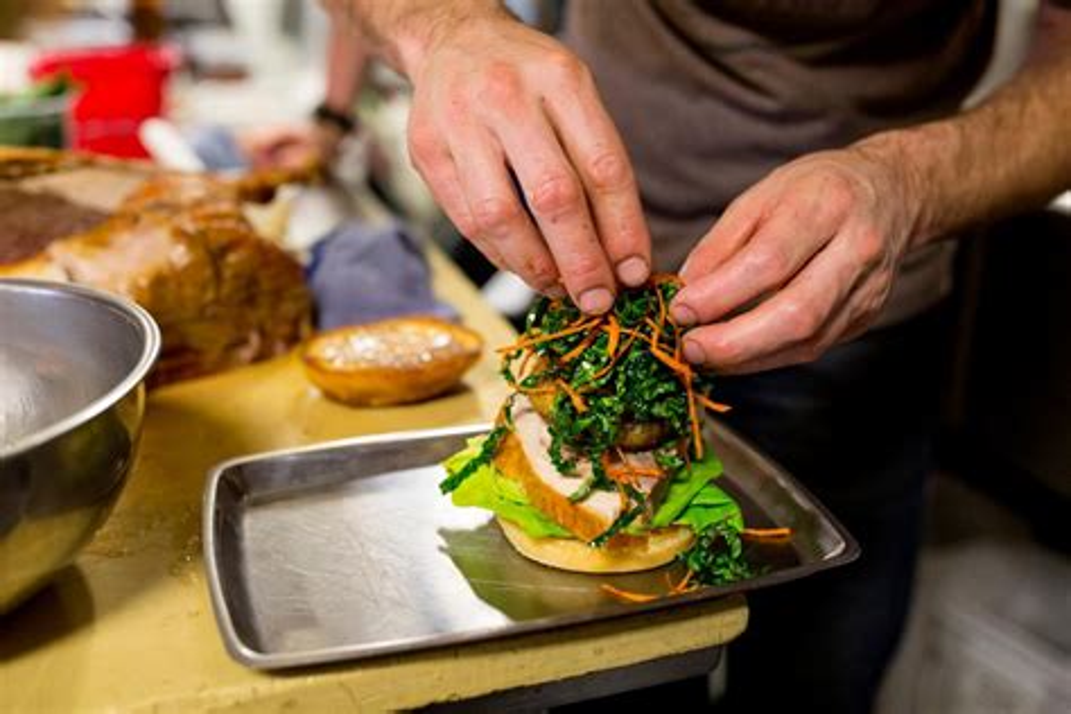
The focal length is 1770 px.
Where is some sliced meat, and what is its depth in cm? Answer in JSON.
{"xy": [554, 482], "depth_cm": 93.7}
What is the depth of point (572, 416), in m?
0.939
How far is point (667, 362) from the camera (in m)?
0.925
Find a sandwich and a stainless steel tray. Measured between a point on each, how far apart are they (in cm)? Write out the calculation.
Sandwich: at (604, 446), depth ≈ 93.8 cm
Stainless steel tray: at (430, 552), depth ≈ 94.6 cm
Gap in the image plane ≈ 10.9 cm
Depth gap = 94.6 - 93.8 = 0.8 cm
Total distance = √(gap in the image plane² + depth gap²) = √(10.9² + 0.8²) = 10.9 cm
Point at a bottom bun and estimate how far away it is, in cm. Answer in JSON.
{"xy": [602, 556], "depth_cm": 92.9}
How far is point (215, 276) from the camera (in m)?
1.163
